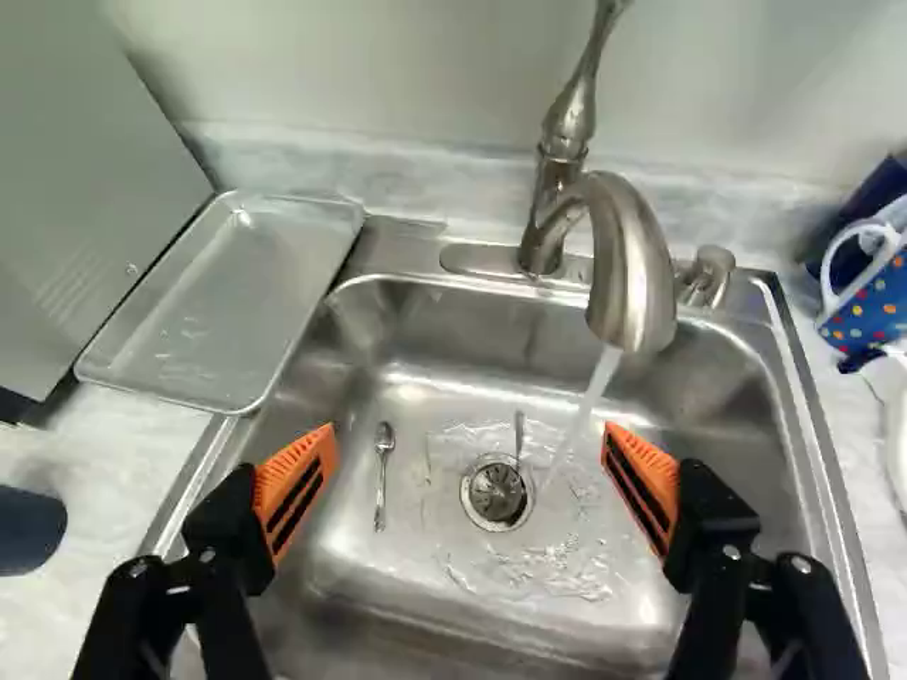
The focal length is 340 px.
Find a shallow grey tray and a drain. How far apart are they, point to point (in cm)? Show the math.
Shallow grey tray: at (203, 336), depth ≈ 40.0 cm
Drain: at (496, 492), depth ≈ 51.7 cm
Gap across the image ≈ 43.0 cm
Depth gap = 51.7 − 40.0 = 11.7 cm
Distance = √(gap across the image² + depth gap²) = √(43.0² + 11.7²) = 44.6 cm
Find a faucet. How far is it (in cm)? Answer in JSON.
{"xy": [631, 312], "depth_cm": 19.0}
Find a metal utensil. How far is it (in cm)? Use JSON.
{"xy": [386, 442], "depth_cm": 53.6}
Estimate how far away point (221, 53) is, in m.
0.39
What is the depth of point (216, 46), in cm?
38.1
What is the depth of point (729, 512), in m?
0.11
